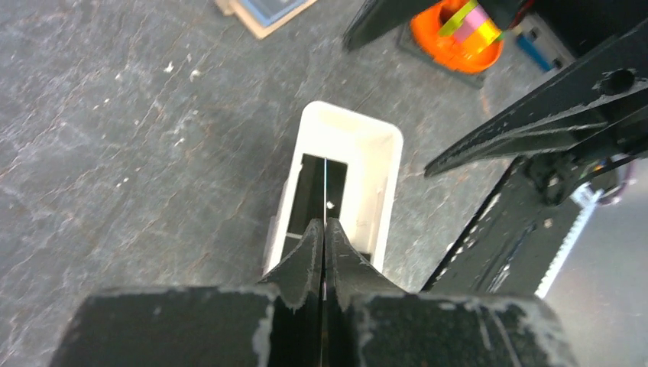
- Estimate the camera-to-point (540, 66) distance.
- 0.480 meters
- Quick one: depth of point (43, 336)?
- 0.262 meters
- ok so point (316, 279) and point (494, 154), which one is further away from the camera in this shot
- Point (494, 154)
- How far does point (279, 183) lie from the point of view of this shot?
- 0.338 meters
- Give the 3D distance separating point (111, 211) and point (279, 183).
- 0.152 meters
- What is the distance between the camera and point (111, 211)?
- 0.291 meters
